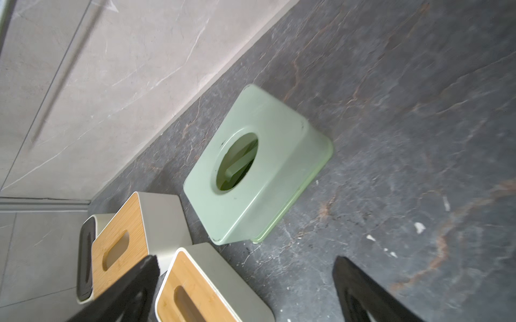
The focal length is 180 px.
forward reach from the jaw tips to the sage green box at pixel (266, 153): 12.3 centimetres
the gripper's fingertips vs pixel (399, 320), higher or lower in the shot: higher
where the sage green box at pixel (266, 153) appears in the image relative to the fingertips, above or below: above
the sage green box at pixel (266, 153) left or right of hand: right
